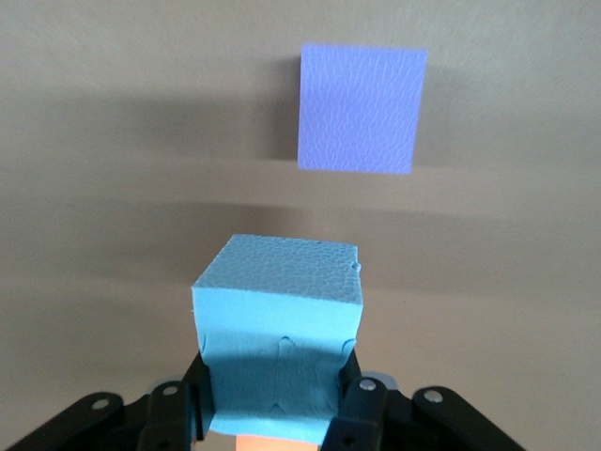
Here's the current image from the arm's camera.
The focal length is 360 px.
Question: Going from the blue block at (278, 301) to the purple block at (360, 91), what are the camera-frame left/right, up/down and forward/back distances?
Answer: 0.034 m to the right, 0.086 m up, 0.039 m forward

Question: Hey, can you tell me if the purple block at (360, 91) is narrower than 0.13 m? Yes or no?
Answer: yes

